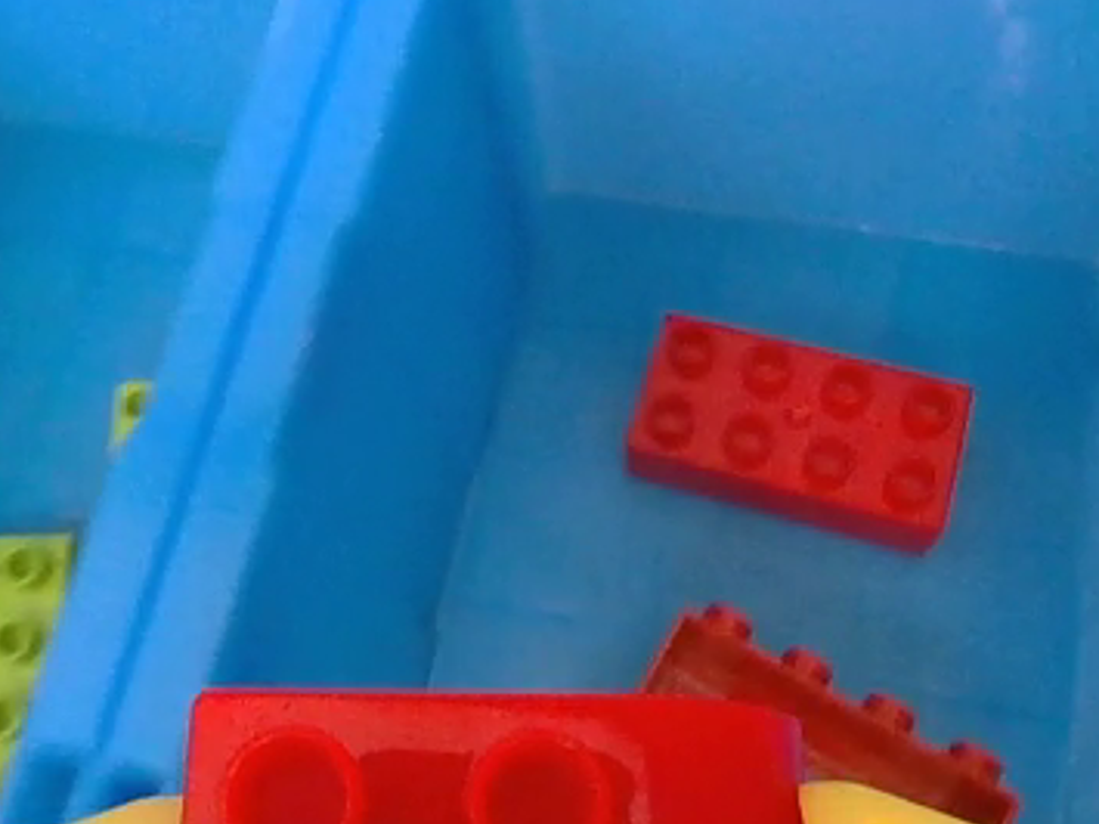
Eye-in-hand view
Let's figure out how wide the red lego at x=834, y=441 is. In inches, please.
1.3
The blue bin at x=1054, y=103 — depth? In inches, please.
8.6
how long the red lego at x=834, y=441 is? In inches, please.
2.5
